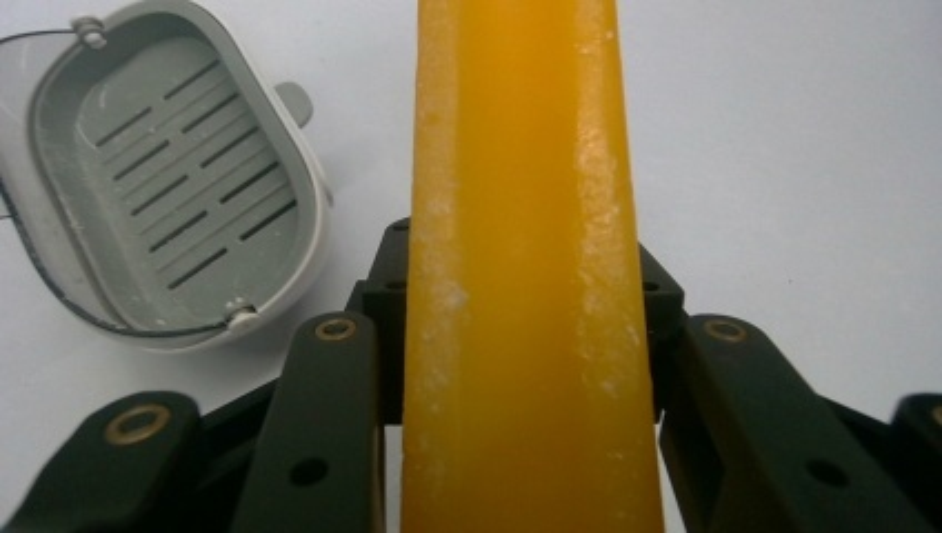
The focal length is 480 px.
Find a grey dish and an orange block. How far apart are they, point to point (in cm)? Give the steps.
Grey dish: pixel (167, 189), depth ≈ 17.6 cm
Orange block: pixel (523, 267), depth ≈ 7.4 cm
Difference in the image plane ≈ 12.3 cm
Depth difference = 17.6 - 7.4 = 10.2 cm
Total distance = √(difference in the image plane² + depth difference²) = √(12.3² + 10.2²) = 16.0 cm
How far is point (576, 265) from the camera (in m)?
0.07
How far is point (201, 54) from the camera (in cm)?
18.2
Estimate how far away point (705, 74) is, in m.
0.25
